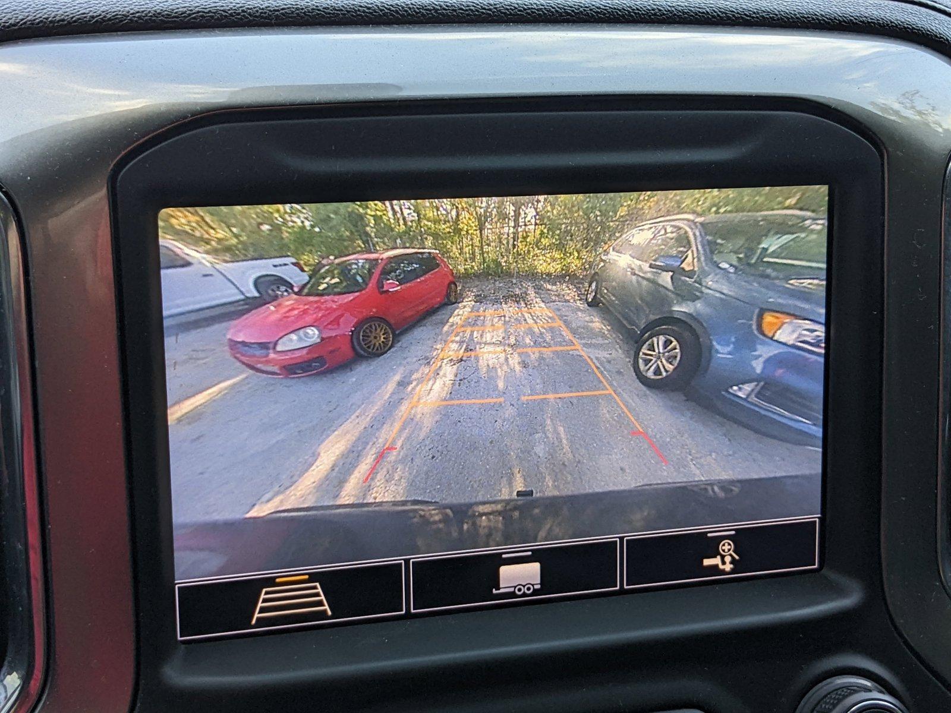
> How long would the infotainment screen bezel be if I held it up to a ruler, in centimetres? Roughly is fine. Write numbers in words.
twenty centimetres
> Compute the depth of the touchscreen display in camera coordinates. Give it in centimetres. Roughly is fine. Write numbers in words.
twenty-seven centimetres
